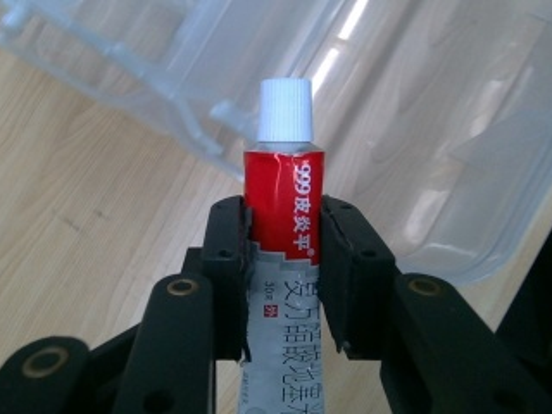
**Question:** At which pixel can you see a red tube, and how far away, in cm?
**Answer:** (283, 202), 9.6 centimeters

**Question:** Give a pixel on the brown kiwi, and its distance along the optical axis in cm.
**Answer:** The camera can't see the brown kiwi from here.

